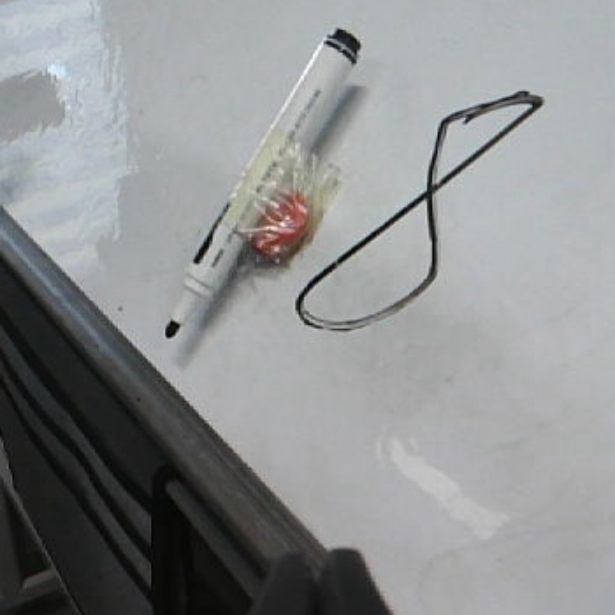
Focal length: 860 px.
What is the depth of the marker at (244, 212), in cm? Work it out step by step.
Actual span ≈ 13.6 cm
Edge pixels: (169, 336), (352, 36)
Span in pixels = sqrt((352 - 169)^2 + (336 - 36)^2) = 351 px
Distance from the camera = focal length * actual span / span in pixels = 860 * 13.6 / 351 = 33.3 cm
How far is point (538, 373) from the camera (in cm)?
25.9
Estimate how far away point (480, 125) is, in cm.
30.6
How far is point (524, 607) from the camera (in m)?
0.237
